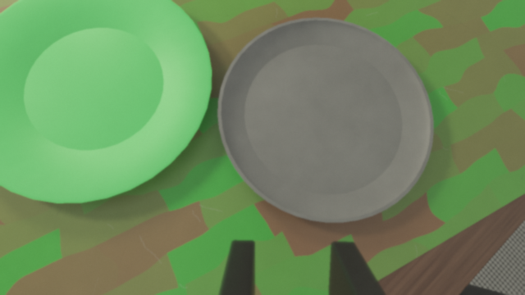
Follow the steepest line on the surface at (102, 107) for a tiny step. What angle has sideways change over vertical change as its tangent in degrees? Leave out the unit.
90
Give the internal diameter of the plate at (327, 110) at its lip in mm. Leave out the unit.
198
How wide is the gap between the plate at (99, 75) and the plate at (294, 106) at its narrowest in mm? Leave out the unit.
9
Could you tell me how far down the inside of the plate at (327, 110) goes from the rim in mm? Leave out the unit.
11
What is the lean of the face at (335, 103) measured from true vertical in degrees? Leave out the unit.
90
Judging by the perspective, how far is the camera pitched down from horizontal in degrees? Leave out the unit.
75
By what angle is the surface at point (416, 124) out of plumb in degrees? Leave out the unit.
66
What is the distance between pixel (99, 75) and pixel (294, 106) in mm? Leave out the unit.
189
